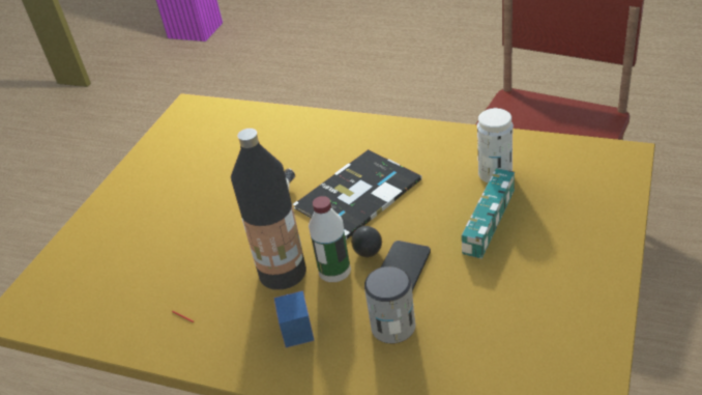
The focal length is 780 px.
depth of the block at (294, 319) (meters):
1.25
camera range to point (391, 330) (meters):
1.24
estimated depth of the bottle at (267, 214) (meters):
1.28
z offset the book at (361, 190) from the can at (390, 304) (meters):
0.35
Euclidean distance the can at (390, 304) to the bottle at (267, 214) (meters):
0.25
